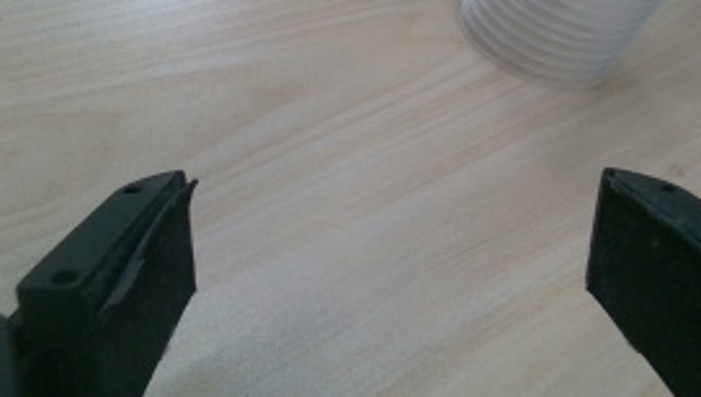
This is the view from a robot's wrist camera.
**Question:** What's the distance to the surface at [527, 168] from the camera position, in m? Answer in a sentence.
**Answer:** Measured from the camera, the surface at [527, 168] is 0.195 metres away.

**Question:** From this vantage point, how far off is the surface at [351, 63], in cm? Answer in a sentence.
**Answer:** Looking through the camera, the surface at [351, 63] is about 20.5 centimetres away.

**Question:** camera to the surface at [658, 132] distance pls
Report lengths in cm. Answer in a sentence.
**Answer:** Seen from the camera, the surface at [658, 132] lies at a depth of 22.2 centimetres.

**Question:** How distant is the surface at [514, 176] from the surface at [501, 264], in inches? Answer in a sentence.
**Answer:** The vector from the surface at [501, 264] to the surface at [514, 176] has a length of 1.4 inches.

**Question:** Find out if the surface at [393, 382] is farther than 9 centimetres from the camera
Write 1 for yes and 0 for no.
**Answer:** 1

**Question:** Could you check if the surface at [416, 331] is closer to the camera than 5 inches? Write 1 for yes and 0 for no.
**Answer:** 0

